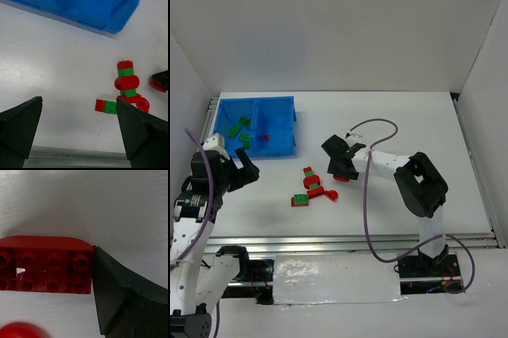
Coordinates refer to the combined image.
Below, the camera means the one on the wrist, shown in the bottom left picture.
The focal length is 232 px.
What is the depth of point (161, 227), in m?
0.146
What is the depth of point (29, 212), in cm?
15.3
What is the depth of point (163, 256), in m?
0.153
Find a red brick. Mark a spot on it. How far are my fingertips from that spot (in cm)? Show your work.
Where the fingertips would meet: pixel (41, 252), depth ~ 14.9 cm
Red brick: pixel (40, 271), depth ~ 13.8 cm
Forward = object depth - fingertip depth = 13.8 - 14.9 = -1.1 cm
Right of the fingertips ~ 0.0 cm
Down from the fingertips ~ 1.0 cm
Total distance = sqrt(forward**2 + right**2 + down**2) = sqrt((-1.1)**2 + 0.0**2 + 1.0**2) = 1.5 cm
